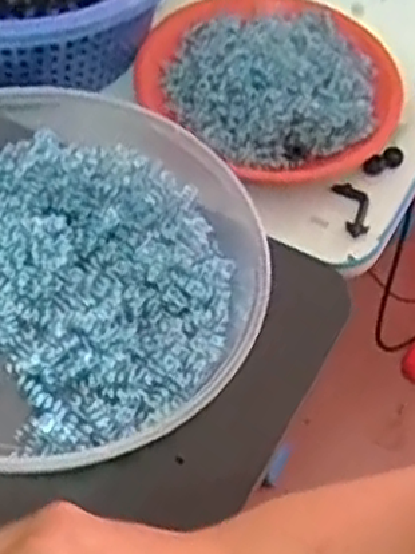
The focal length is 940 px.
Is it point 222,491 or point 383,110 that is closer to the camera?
point 222,491

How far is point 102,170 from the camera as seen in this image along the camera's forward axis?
1.681 ft

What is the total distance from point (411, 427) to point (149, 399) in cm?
94.0

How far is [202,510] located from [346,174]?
1.063 feet

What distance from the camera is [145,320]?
47.8 centimetres

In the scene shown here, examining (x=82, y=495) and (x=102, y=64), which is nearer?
(x=82, y=495)

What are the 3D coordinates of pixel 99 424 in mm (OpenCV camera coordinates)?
(-51, 69, 437)

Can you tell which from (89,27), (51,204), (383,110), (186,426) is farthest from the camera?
(383,110)

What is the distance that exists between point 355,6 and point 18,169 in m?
0.40

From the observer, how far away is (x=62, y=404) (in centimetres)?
44.5

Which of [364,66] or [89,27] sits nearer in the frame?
[89,27]

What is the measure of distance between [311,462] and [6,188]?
0.88 meters

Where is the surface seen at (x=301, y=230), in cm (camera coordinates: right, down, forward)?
(6.4, -3.0, 65.1)

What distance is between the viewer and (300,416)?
1308 mm

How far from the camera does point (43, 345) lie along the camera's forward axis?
1.514 feet

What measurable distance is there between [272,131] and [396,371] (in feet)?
2.31

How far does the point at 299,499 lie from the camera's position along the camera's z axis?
373mm

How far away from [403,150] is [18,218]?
12.62 inches

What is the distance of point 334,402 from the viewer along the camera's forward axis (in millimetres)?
1316

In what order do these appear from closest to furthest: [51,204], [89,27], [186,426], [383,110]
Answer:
[186,426] → [51,204] → [89,27] → [383,110]

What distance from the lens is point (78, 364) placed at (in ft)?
1.49

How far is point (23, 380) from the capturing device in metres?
0.45

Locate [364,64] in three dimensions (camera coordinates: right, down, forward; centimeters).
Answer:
(11.7, -15.7, 73.6)
